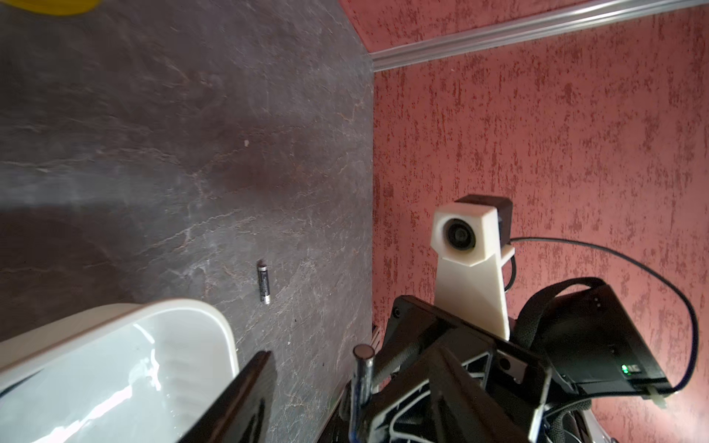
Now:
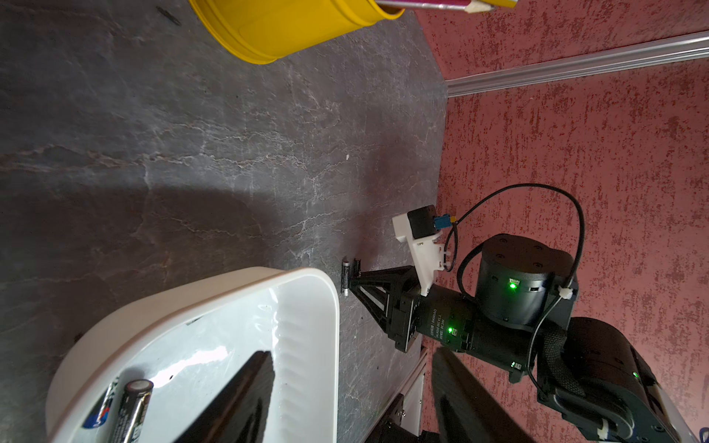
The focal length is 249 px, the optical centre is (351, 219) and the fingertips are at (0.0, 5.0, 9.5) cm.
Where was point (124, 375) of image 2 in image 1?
out of view
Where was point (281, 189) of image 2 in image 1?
[137, 193]
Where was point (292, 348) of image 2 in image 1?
[186, 390]
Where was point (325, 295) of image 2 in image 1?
[207, 325]
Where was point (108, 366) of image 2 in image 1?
out of view
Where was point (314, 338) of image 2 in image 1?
[207, 375]
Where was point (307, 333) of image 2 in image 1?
[197, 370]
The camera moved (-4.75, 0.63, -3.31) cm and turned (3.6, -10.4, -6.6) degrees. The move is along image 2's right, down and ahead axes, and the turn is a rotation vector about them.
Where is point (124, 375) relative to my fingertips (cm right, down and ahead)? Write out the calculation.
In image 1: out of view, so can't triangulate
Estimated depth ~ 14.3 cm
Right of the camera ~ -13.1 cm
Down from the camera ~ 8.4 cm
Offset = (right, down, depth) - fingertips = (-13.1, 8.4, 14.3) - (0.0, 5.0, 9.5) = (-13.1, 3.4, 4.8) cm
Between the fingers? no
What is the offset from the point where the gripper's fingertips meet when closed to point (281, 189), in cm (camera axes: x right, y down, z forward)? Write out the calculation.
In image 1: (137, 193)
Lens distortion: small
With the camera's turn undone = (137, 193) rotated by (-3.6, 10.4, 6.6) degrees = (209, 192)
Disparity in x = 209 - 281 = -72 px
Pixels from centre = 209 - 351 = -142 px
Depth = (focal length * move right - pixels from centre * move ahead) / disparity = (249 * (-4.75) - (-142) * (-3.31)) / (-72) = (-1182.75 - 470.02) / (-72) = -1652.77 / (-72) = 23.0 cm
Right of the camera ~ -6.5 cm
Down from the camera ~ -2.6 cm
Offset = (right, down, depth) - fingertips = (-6.5, -2.6, 23.0) - (0.0, 5.0, 9.5) = (-6.5, -7.6, 13.5) cm
Between the fingers? no
